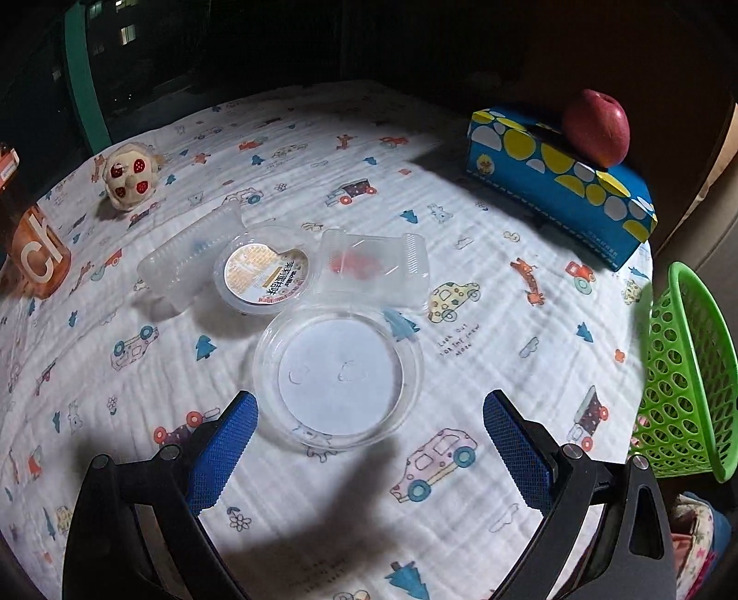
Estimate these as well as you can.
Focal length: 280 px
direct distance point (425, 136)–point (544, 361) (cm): 35.1
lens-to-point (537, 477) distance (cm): 6.3
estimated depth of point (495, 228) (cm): 24.6
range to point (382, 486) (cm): 13.1
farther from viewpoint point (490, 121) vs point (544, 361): point (490, 121)
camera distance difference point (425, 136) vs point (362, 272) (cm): 14.7
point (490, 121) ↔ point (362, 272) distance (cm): 21.1
